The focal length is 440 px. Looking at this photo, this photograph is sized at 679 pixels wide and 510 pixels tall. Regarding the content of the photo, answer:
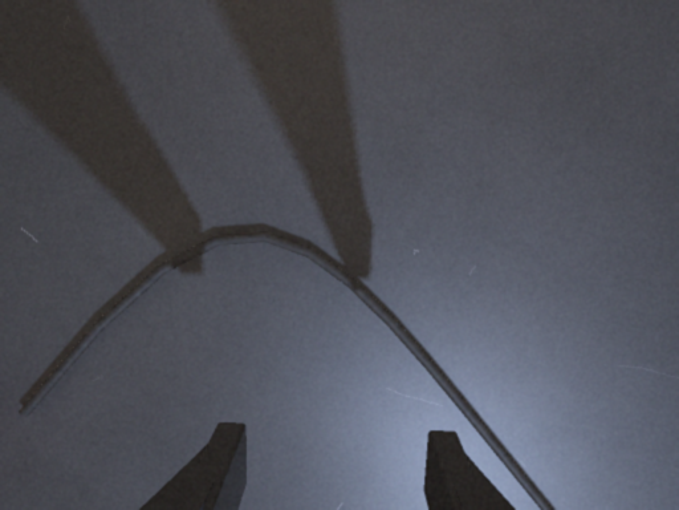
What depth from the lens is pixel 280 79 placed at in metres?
0.132

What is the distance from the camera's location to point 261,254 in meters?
0.142

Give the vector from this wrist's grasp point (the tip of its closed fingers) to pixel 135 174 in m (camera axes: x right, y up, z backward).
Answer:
(-0.063, 0.073, -0.033)

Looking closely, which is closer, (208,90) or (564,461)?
(208,90)

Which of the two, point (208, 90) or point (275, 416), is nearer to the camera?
point (208, 90)

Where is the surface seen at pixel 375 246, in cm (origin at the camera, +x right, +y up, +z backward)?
(1.2, 0.3, -14.1)

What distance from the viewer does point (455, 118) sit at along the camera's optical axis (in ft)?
0.438

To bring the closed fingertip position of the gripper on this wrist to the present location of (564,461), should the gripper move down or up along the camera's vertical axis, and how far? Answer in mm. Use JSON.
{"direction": "down", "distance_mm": 25}

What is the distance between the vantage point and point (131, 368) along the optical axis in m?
0.149

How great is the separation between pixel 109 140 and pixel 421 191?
98mm

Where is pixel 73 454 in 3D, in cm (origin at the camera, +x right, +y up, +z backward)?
(-9.5, -7.1, -15.6)

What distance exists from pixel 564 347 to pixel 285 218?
0.336ft

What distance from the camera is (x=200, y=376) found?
0.491 ft

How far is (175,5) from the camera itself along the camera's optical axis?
5.04 inches

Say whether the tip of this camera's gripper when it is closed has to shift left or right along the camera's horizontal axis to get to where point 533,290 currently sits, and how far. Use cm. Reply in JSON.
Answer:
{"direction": "right", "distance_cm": 6.5}

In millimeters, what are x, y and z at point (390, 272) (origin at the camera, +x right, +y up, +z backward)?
(17, -6, -143)

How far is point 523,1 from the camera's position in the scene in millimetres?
127

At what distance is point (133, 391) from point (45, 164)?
0.260 feet

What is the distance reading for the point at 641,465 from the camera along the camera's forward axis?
0.155m

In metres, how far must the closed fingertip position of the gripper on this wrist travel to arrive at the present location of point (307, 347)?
0.048

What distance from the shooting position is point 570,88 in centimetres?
13.2

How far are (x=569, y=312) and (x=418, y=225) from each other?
5.9 cm

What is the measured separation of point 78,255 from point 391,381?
11.2 cm

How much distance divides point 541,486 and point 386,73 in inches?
5.97
